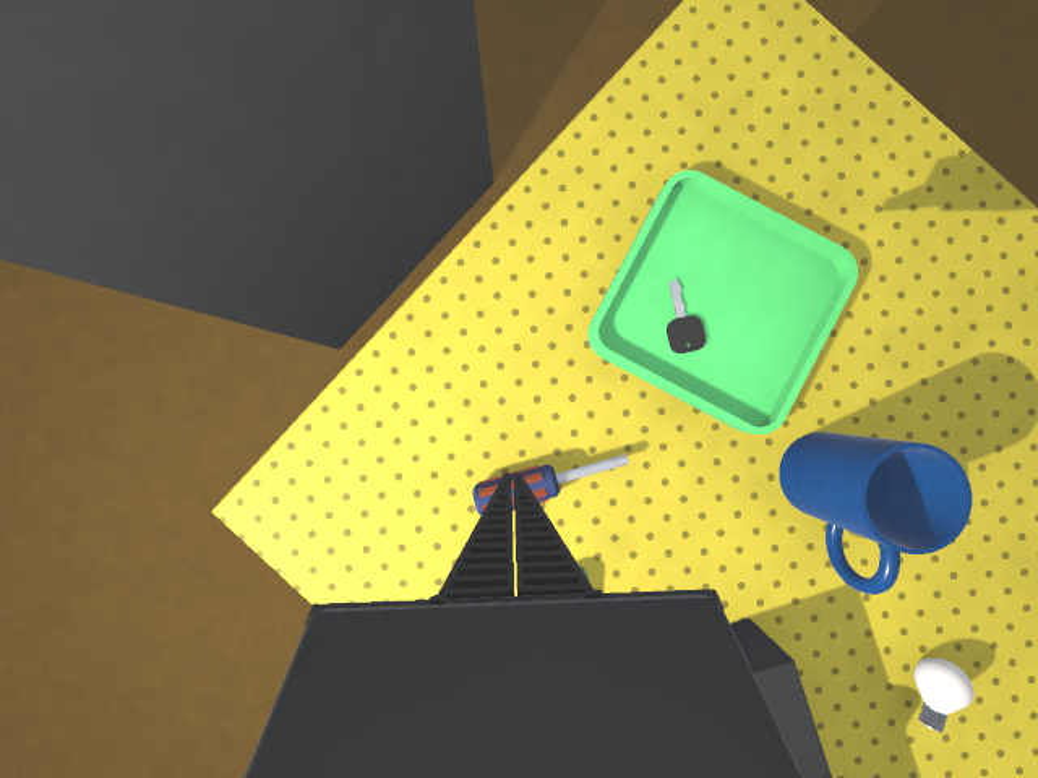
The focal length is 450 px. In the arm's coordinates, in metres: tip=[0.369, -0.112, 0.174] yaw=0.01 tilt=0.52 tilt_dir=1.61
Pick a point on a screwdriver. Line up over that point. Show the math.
Screwdriver: pixel (542, 480)
Spot straight below the gripper: (515, 433)
Offset right in the image ≈ 0.019 m
Offset up in the image ≈ -0.032 m
Image right, in the arm's axes = (cos(yaw), sin(yaw)) = (cos(0.01), sin(0.01)) = (1.000, 0.010)
Image up, in the arm's axes = (-sin(yaw), cos(yaw)) = (-0.010, 1.000)
Move = offset right × image right + offset up × image up = 0.019 × (1.000, 0.010) + (-0.032) × (-0.010, 1.000) = (0.019, -0.032) m
New position = tip + move = (0.369, -0.112) + (0.019, -0.032) = (0.388, -0.144) m
Length of the move = √(0.019² + (-0.032)²) = 0.037 m
Lined up before the move (within 0.02 m)? 0.037 ≥ 0.02, so no
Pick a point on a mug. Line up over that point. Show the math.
Mug: pixel (897, 498)
Spot straight below the gripper: (515, 433)
Offset right in the image ≈ 0.262 m
Offset up in the image ≈ -0.051 m
Image right, in the arm's axes = (cos(yaw), sin(yaw)) = (cos(0.01), sin(0.01)) = (1.000, 0.010)
Image up, in the arm's axes = (-sin(yaw), cos(yaw)) = (-0.010, 1.000)
Move = offset right × image right + offset up × image up = 0.262 × (1.000, 0.010) + (-0.051) × (-0.010, 1.000) = (0.263, -0.048) m
New position = tip + move = (0.369, -0.112) + (0.263, -0.048) = (0.632, -0.160) m
Length of the move = √(0.263² + (-0.048)²) = 0.267 m
Lined up before the move (within 0.02 m)? 0.267 ≥ 0.02, so no
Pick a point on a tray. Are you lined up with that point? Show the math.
Tray: pixel (738, 299)
Spot straight below the gripper: (515, 433)
Offset right in the image ≈ 0.175 m
Offset up in the image ≈ 0.097 m
Image right, in the arm's axes = (cos(yaw), sin(yaw)) = (cos(0.01), sin(0.01)) = (1.000, 0.010)
Image up, in the arm's axes = (-sin(yaw), cos(yaw)) = (-0.010, 1.000)
Move = offset right × image right + offset up × image up = 0.175 × (1.000, 0.010) + 0.097 × (-0.010, 1.000) = (0.174, 0.099) m
New position = tip + move = (0.369, -0.112) + (0.174, 0.099) = (0.543, -0.013) m
Length of the move = √(0.174² + 0.099²) = 0.200 m
Lined up (within 0.02 m)? 0.200 ≥ 0.02, so no
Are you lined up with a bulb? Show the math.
Bulb: pixel (941, 691)
Spot straight below the gripper: (515, 433)
Offset right in the image ≈ 0.295 m
Offset up in the image ≈ -0.190 m
Image right, in the arm's axes = (cos(yaw), sin(yaw)) = (cos(0.01), sin(0.01)) = (1.000, 0.010)
Image up, in the arm's axes = (-sin(yaw), cos(yaw)) = (-0.010, 1.000)
Move = offset right × image right + offset up × image up = 0.295 × (1.000, 0.010) + (-0.190) × (-0.010, 1.000) = (0.297, -0.187) m
New position = tip + move = (0.369, -0.112) + (0.297, -0.187) = (0.666, -0.299) m
Length of the move = √(0.297² + (-0.187)²) = 0.351 m
Lined up (within 0.02 m)? 0.351 ≥ 0.02, so no
